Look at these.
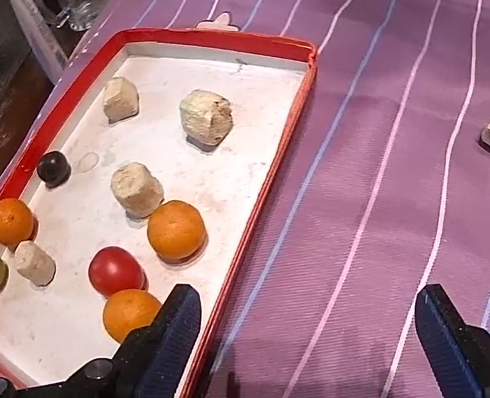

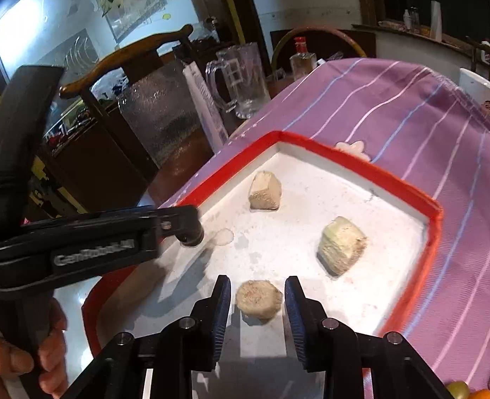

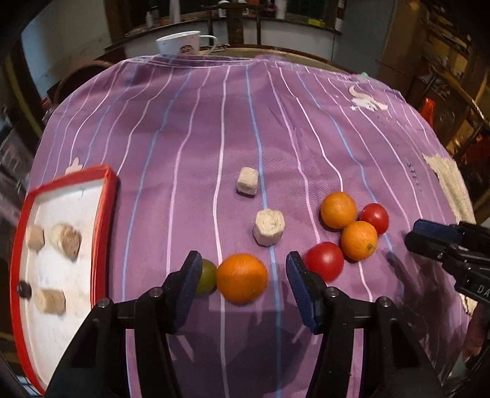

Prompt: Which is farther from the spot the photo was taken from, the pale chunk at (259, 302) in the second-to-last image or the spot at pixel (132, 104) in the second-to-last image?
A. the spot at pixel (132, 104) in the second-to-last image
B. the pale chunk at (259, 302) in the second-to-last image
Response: A. the spot at pixel (132, 104) in the second-to-last image

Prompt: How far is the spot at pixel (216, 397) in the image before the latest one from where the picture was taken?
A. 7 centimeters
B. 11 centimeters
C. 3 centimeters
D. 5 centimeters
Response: B. 11 centimeters

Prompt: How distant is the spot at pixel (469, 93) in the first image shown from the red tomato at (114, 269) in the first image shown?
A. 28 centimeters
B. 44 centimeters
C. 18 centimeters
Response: A. 28 centimeters

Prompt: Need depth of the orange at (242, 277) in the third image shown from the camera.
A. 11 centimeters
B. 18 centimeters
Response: A. 11 centimeters

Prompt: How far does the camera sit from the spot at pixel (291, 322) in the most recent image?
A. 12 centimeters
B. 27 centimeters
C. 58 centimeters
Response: A. 12 centimeters

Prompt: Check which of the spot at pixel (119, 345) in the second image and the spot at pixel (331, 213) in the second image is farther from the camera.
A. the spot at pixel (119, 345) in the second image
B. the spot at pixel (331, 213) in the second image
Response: B. the spot at pixel (331, 213) in the second image

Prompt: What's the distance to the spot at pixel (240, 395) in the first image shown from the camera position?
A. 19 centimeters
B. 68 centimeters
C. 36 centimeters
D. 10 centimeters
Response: A. 19 centimeters

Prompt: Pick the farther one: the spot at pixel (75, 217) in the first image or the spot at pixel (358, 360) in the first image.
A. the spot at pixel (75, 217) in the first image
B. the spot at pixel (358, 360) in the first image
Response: A. the spot at pixel (75, 217) in the first image

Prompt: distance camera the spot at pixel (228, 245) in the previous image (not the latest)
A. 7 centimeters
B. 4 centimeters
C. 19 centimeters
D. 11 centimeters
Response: C. 19 centimeters

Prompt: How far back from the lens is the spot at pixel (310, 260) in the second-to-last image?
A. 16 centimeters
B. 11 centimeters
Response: A. 16 centimeters

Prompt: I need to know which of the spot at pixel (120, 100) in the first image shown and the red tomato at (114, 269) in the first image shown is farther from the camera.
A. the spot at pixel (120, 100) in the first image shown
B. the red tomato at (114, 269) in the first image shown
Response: A. the spot at pixel (120, 100) in the first image shown

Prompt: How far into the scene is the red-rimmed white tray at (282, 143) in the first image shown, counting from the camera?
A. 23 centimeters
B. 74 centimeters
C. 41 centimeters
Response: A. 23 centimeters

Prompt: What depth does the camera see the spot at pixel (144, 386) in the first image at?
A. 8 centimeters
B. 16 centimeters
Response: A. 8 centimeters

